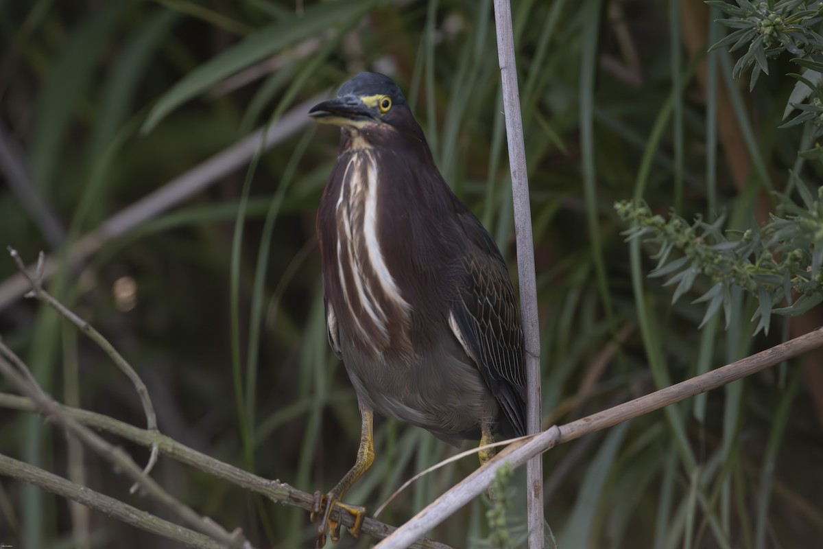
(1) Point <412, 345> is how far from the brown dried stem near <93, 337>, in mm?
Solution: Looks like 225 millimetres.
(2) Which one is more in the foreground, point <756, 16> or point <470, 276>?
Solution: Point <756, 16>, it seems.
(3) Say the depth of the brown dried stem near <93, 337>. Use mm.
Solution: It's 931 millimetres away.
(4) Determine whether point <741, 238> is positioned farther from the camera than point <412, 345>.
Solution: no
